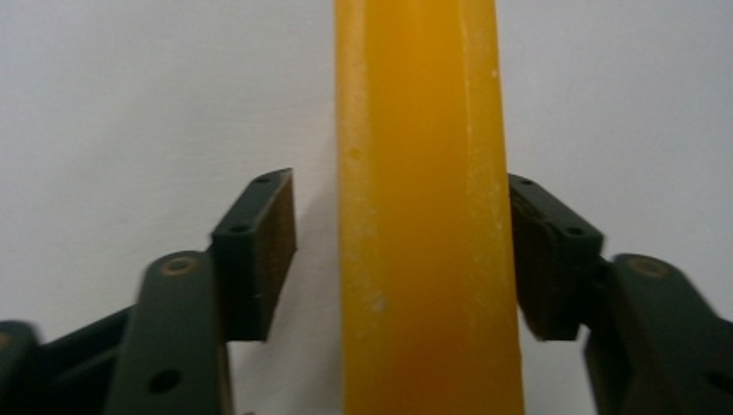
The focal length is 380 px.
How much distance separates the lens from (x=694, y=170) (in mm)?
141

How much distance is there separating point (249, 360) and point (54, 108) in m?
0.11

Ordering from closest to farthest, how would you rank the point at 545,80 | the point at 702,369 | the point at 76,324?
1. the point at 702,369
2. the point at 76,324
3. the point at 545,80

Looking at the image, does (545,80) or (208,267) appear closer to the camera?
(208,267)

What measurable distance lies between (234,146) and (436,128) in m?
0.09

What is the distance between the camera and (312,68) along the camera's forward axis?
135 mm

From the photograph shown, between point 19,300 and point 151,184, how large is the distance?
0.178ft

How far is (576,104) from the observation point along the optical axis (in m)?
0.14

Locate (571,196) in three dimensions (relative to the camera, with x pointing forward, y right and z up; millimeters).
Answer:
(136, 75, 4)

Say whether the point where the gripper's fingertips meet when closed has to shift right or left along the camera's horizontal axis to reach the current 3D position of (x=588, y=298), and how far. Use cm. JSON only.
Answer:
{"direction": "right", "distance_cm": 3.9}

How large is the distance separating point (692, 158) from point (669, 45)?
4.5 centimetres

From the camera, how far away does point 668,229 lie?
137mm

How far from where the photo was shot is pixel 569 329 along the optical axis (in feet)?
0.26

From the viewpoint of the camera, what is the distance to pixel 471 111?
0.211ft

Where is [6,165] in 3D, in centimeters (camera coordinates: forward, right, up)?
(12.4, -12.0, 1.4)

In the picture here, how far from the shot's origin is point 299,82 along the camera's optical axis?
0.13 metres

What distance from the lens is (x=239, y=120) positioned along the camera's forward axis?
131 mm

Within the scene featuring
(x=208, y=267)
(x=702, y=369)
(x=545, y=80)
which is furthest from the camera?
(x=545, y=80)

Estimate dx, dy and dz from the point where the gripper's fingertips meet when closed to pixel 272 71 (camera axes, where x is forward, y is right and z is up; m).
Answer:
(0.026, -0.038, 0.044)

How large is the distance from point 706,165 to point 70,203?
0.751ft

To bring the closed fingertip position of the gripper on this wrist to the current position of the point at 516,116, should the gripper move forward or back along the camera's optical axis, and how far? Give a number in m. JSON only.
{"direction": "forward", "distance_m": 0.030}

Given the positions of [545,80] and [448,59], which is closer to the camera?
[448,59]

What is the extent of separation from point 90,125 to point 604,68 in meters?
0.19

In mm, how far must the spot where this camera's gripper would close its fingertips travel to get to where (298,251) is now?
40

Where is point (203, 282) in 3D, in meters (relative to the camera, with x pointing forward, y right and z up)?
(0.068, -0.030, -0.014)

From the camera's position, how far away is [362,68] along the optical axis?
66 millimetres

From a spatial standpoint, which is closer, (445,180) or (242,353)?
(445,180)
